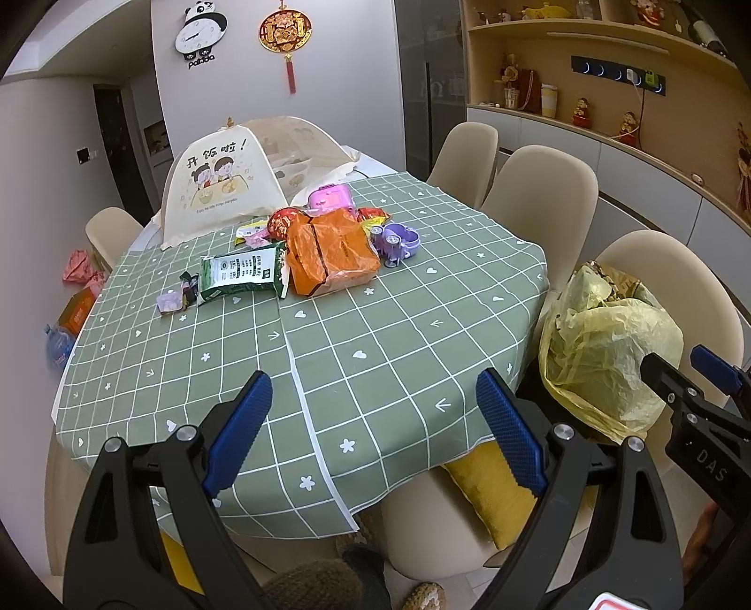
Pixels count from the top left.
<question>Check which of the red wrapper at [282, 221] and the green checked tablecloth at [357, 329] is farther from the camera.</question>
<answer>red wrapper</answer>
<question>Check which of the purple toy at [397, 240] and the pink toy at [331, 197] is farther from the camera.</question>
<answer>pink toy</answer>
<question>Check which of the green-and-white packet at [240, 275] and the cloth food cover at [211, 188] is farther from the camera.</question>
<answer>cloth food cover</answer>
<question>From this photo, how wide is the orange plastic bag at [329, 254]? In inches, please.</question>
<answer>4.8</answer>
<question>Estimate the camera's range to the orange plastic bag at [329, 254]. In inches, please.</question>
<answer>15.5</answer>
